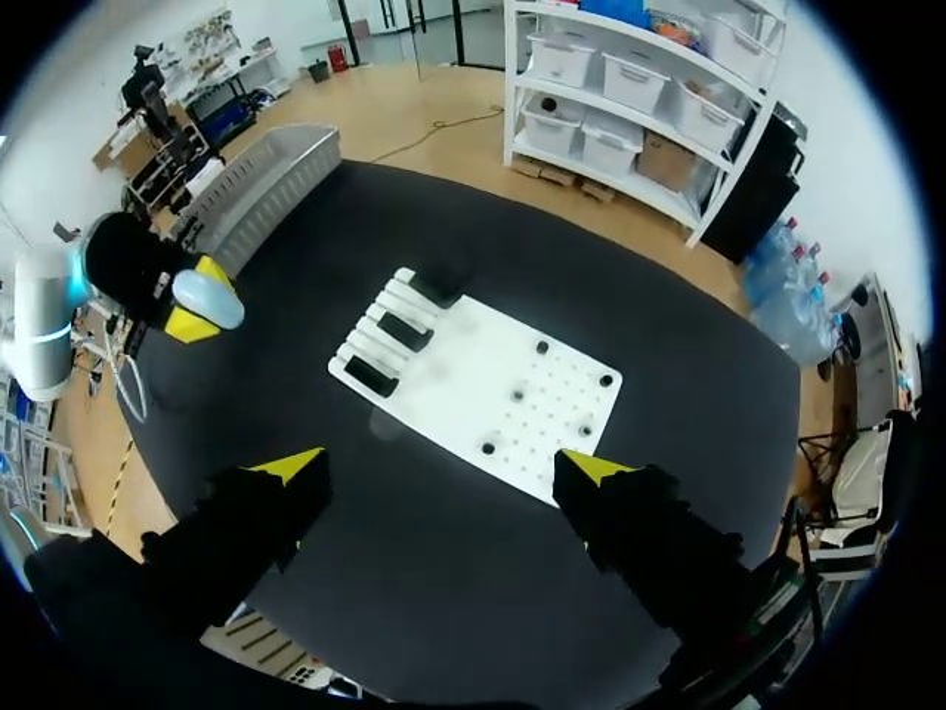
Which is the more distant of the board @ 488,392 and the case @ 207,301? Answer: the board
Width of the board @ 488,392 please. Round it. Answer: roughly 16cm
